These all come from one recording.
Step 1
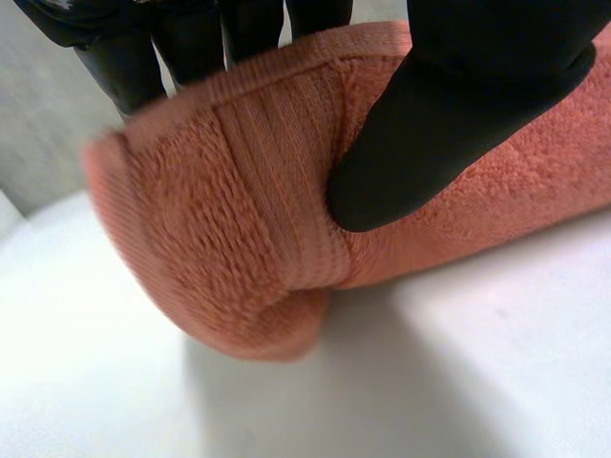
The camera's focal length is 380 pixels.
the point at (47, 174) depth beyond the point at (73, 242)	19.6 centimeters
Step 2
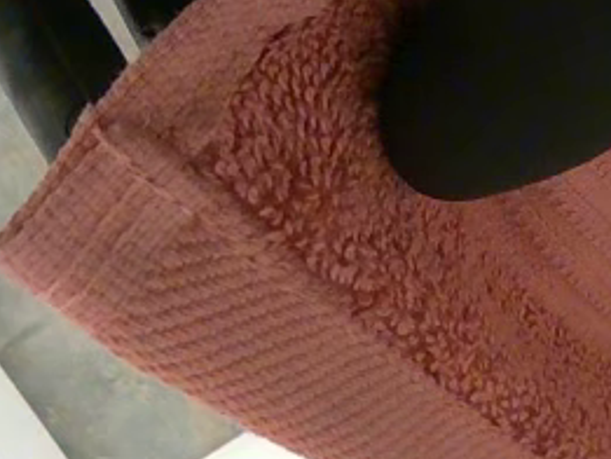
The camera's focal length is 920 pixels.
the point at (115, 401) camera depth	63.9 centimeters
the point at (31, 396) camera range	63.6 centimeters
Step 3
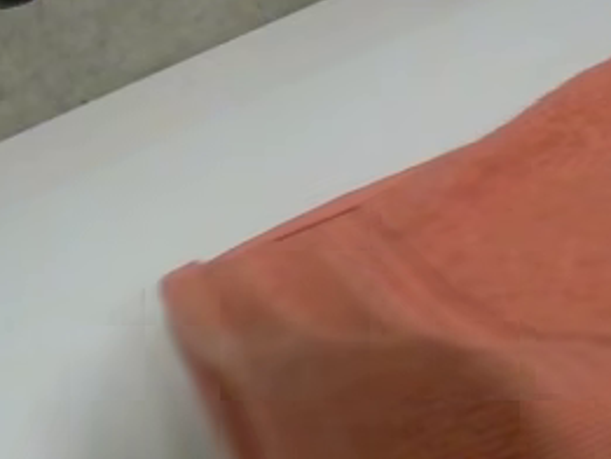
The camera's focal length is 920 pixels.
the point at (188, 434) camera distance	26.2 centimeters
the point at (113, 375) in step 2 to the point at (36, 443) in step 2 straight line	6.8 centimeters
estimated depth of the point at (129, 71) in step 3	65.2 centimeters
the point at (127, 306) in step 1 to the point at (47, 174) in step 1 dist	48.2 centimeters
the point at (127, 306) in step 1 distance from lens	24.0 centimeters
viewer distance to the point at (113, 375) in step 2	63.8 centimeters
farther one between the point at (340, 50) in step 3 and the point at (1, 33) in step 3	the point at (1, 33) in step 3
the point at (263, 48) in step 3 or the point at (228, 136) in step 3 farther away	the point at (263, 48) in step 3
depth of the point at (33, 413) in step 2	62.1 centimeters
